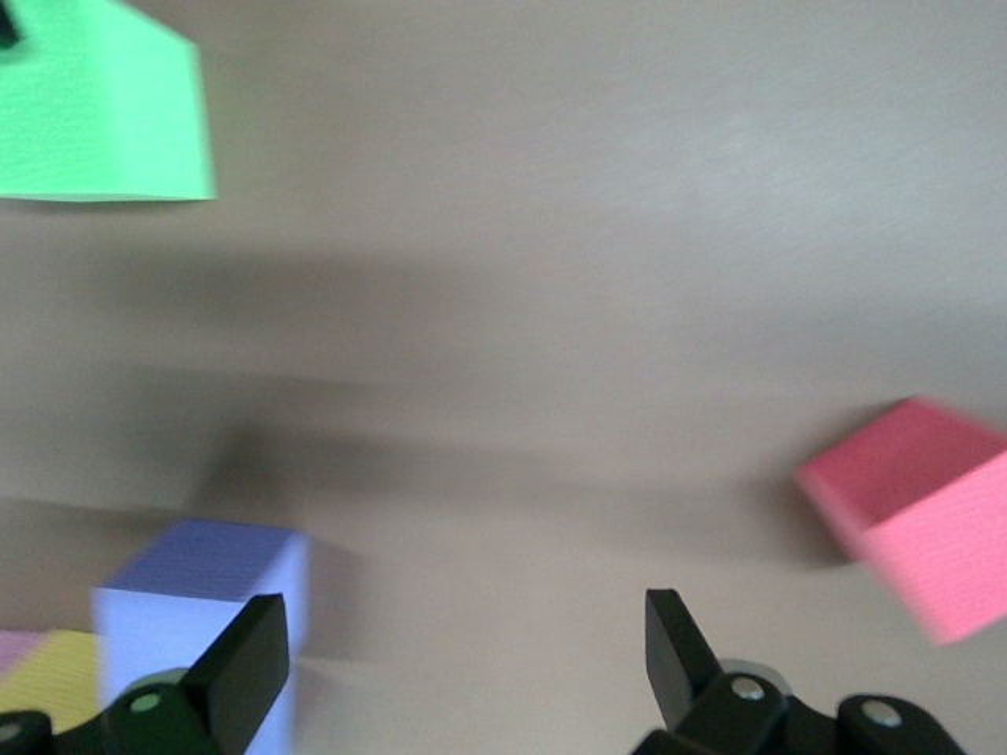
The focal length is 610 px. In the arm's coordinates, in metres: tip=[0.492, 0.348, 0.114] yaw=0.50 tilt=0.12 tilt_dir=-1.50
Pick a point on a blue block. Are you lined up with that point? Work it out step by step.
Blue block: pixel (173, 598)
Going straight down, the gripper lands at: (493, 453)
Gap right in the image ≈ -0.116 m
Gap up in the image ≈ -0.033 m
Image right, in the arm's axes = (cos(yaw), sin(yaw)) = (cos(0.50), sin(0.50)) = (0.878, 0.479)
Image up, in the arm's axes = (-sin(yaw), cos(yaw)) = (-0.479, 0.878)
Move = gap right × image right + gap up × image up = -0.116 × (0.878, 0.479) + (-0.033) × (-0.479, 0.878) = (-0.086, -0.085) m
Target = tip + move = (0.492, 0.348) + (-0.086, -0.085) = (0.406, 0.263) m
Distance to move = √((-0.086)² + (-0.085)²) = 0.121 m
Lined up (within 0.02 m)? 0.121 ≥ 0.02, so no
